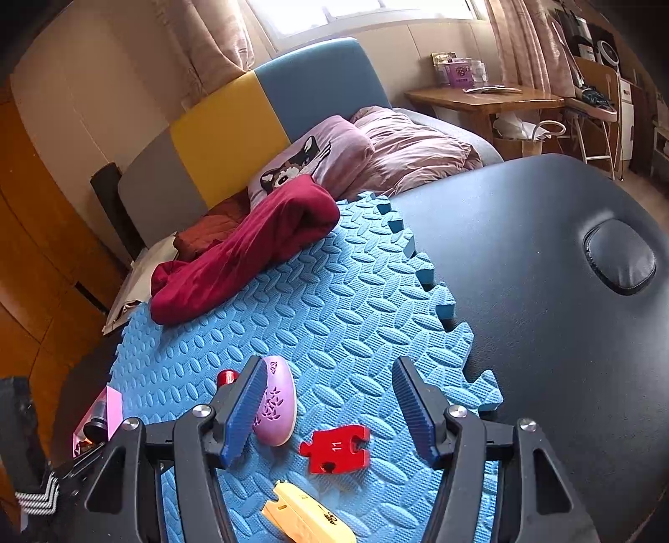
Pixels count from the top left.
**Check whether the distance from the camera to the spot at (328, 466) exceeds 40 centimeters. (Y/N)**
N

